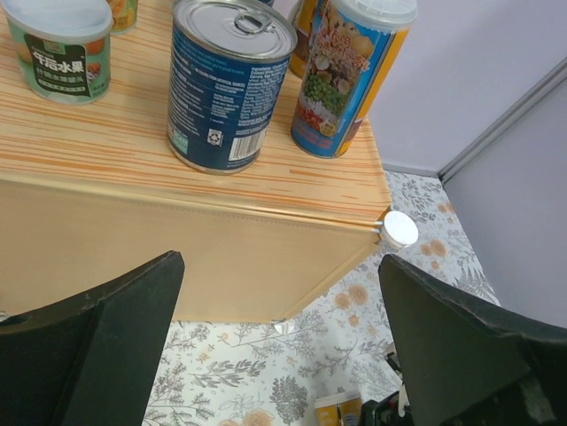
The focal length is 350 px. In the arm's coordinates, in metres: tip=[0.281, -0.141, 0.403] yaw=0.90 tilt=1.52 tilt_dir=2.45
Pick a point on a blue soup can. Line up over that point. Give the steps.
Blue soup can: pixel (233, 46)
Going straight down, the gripper lands at: (164, 402)
Error right in the image ≈ -0.035 m, ignoring height (the point only appears right of the landing spot because of the viewpoint)
Error up in the image ≈ 0.139 m
Image right, in the arm's axes = (cos(yaw), sin(yaw)) = (cos(0.90), sin(0.90)) = (0.622, 0.783)
Image up, in the arm's axes = (-sin(yaw), cos(yaw)) = (-0.783, 0.622)
Move = error right × image right + error up × image up = -0.035 × (0.622, 0.783) + 0.139 × (-0.783, 0.622) = (-0.131, 0.059) m
New position = tip + move = (0.281, -0.141) + (-0.131, 0.059) = (0.150, -0.082) m
Distance to move = √((-0.131)² + 0.059²) = 0.144 m
Lined up before moving (within 0.02 m)? 0.144 ≥ 0.02, so no
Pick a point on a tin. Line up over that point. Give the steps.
Tin: pixel (361, 35)
Going straight down, the gripper lands at: (164, 402)
Error right in the image ≈ 0.047 m
Error up in the image ≈ 0.173 m
Image right, in the arm's axes = (cos(yaw), sin(yaw)) = (cos(0.90), sin(0.90)) = (0.622, 0.783)
Image up, in the arm's axes = (-sin(yaw), cos(yaw)) = (-0.783, 0.622)
Move = error right × image right + error up × image up = 0.047 × (0.622, 0.783) + 0.173 × (-0.783, 0.622) = (-0.106, 0.144) m
New position = tip + move = (0.281, -0.141) + (-0.106, 0.144) = (0.175, 0.003) m
Distance to move = √((-0.106)² + 0.144²) = 0.179 m
Lined up before moving (within 0.02 m)? 0.179 ≥ 0.02, so no
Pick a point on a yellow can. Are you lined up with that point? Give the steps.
Yellow can: pixel (125, 26)
Going straight down, the gripper lands at: (164, 402)
Error right in the image ≈ -0.132 m
Error up in the image ≈ 0.282 m
Image right, in the arm's axes = (cos(yaw), sin(yaw)) = (cos(0.90), sin(0.90)) = (0.622, 0.783)
Image up, in the arm's axes = (-sin(yaw), cos(yaw)) = (-0.783, 0.622)
Move = error right × image right + error up × image up = -0.132 × (0.622, 0.783) + 0.282 × (-0.783, 0.622) = (-0.303, 0.072) m
New position = tip + move = (0.281, -0.141) + (-0.303, 0.072) = (-0.022, -0.069) m
Distance to move = √((-0.303)² + 0.072²) = 0.311 m
Lined up (within 0.02 m)? 0.311 ≥ 0.02, so no
